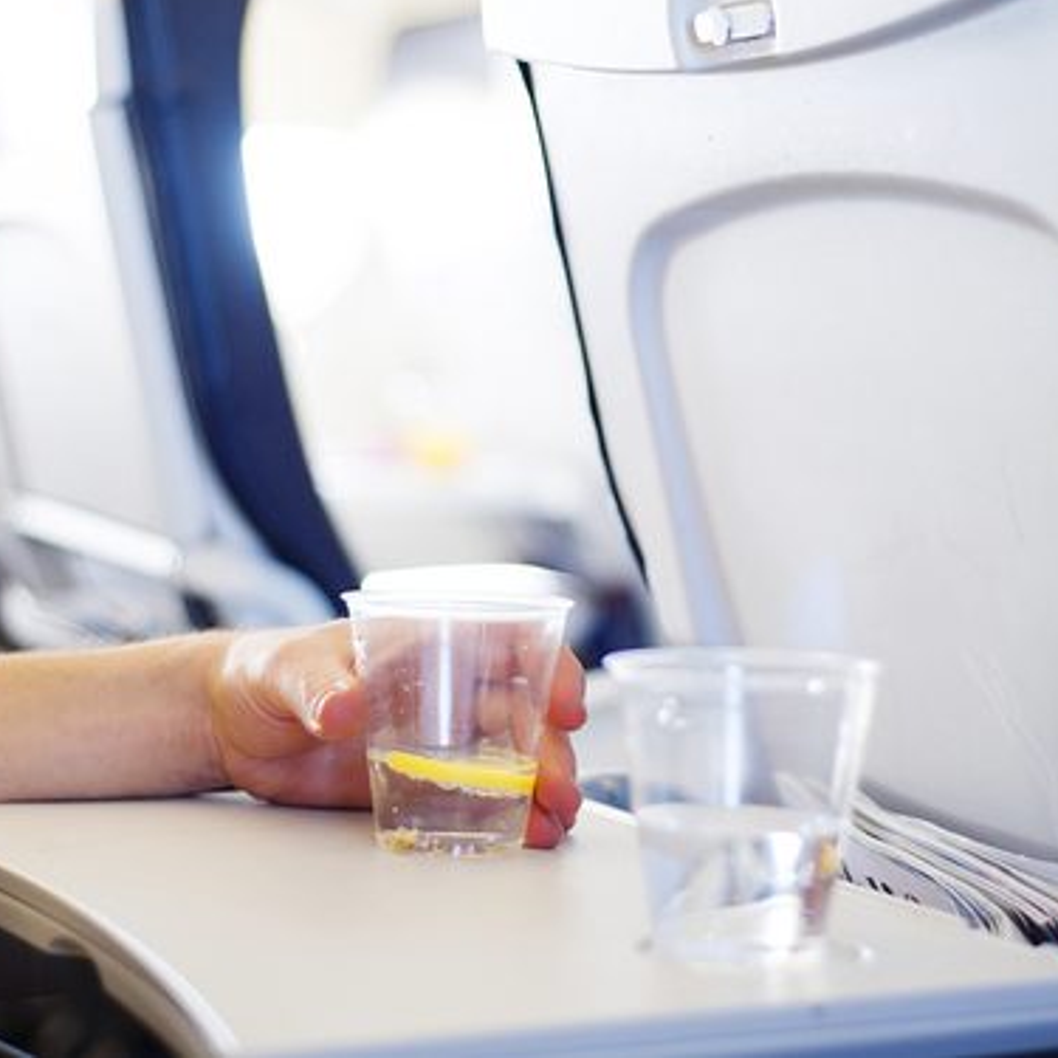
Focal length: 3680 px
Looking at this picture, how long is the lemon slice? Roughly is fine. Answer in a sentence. Tip to tip, the lemon slice measures about 2 inches.
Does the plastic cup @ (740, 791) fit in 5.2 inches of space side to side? yes
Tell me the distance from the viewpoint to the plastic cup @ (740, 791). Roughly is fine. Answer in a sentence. From the viewpoint of this photo, the plastic cup @ (740, 791) is 43 inches away.
